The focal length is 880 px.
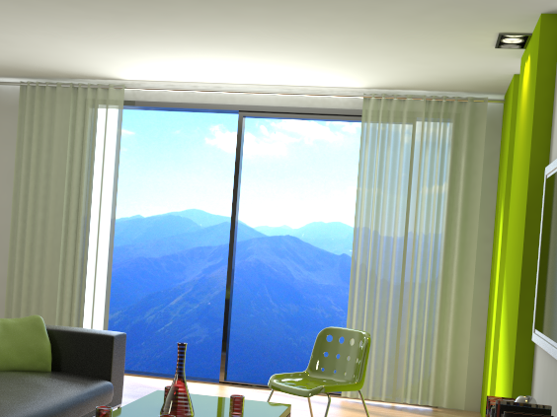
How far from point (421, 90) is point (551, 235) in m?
3.26

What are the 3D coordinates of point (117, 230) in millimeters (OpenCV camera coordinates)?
(-2505, 337, 13516)

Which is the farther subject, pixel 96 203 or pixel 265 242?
pixel 265 242

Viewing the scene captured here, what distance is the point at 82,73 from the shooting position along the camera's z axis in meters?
7.63

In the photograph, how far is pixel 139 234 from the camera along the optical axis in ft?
44.8

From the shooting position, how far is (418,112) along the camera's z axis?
24.2 ft

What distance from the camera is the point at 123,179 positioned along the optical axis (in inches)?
534

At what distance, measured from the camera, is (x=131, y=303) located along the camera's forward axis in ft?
44.6

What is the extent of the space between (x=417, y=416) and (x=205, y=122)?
8060mm

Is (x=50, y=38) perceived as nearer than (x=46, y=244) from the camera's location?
Yes

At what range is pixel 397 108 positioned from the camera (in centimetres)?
741

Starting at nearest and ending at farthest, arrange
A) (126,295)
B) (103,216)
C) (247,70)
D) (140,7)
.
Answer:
(140,7), (247,70), (103,216), (126,295)

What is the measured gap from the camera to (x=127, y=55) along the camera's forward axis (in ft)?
22.2

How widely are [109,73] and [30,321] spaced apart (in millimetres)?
2834

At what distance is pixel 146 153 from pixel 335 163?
117 inches

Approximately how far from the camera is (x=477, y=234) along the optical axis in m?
7.20

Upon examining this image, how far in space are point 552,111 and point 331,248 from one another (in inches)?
354

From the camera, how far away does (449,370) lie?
7.18 metres

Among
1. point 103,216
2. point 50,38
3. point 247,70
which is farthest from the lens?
point 103,216

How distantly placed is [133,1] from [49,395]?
234cm

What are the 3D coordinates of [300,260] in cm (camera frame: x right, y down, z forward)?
(35, 83, 1384)

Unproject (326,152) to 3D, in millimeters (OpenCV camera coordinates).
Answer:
(750, -880, 13882)

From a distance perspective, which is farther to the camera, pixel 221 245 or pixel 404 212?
pixel 221 245
